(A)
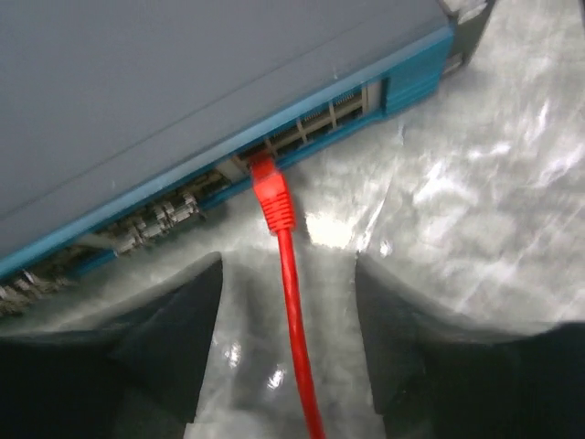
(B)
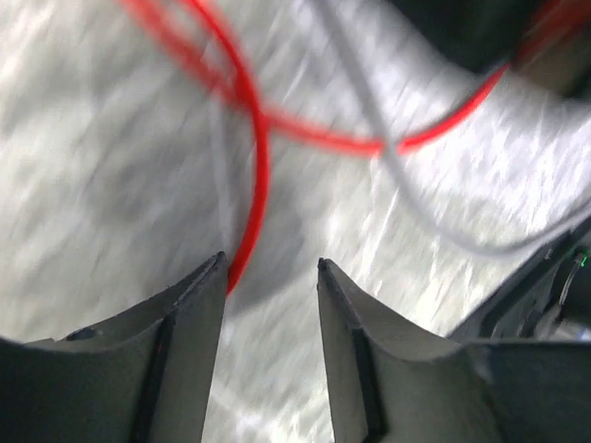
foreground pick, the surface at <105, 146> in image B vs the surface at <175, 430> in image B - the surface at <175, 430> in image B
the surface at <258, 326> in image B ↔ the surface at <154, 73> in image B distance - 109 millimeters
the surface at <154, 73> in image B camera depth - 122 millimeters
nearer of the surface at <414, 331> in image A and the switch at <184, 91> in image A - the surface at <414, 331> in image A
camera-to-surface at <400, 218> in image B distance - 201 millimeters
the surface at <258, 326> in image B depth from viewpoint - 170 millimeters
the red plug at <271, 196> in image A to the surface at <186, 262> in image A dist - 57 millimeters
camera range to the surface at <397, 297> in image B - 216 millimeters
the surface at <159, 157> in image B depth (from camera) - 130 millimeters
